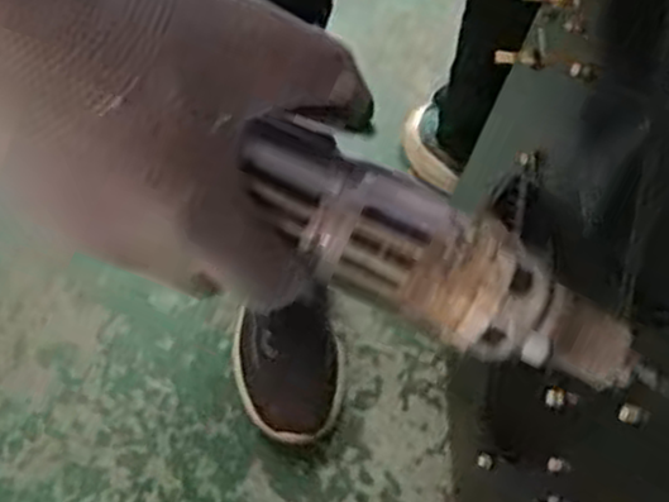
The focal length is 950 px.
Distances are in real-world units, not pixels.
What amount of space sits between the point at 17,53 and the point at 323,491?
769 mm

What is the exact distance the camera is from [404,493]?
959 mm

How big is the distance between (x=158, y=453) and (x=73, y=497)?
92 millimetres

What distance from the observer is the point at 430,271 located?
0.291m

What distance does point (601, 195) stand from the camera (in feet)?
1.715

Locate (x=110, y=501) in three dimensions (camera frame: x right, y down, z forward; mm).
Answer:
(-220, 243, 920)

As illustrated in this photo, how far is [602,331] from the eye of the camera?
0.303 meters

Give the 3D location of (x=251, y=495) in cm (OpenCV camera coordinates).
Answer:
(-8.4, 23.7, 93.6)

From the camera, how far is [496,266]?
291mm

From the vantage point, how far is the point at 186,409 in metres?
0.968

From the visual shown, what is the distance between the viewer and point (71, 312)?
3.279ft

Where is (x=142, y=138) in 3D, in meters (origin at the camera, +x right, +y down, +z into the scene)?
(-0.052, -0.030, 0.250)

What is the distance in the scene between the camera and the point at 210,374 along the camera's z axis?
987 millimetres

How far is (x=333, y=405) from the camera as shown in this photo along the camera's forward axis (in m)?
0.957

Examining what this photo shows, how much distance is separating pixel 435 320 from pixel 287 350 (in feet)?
2.206
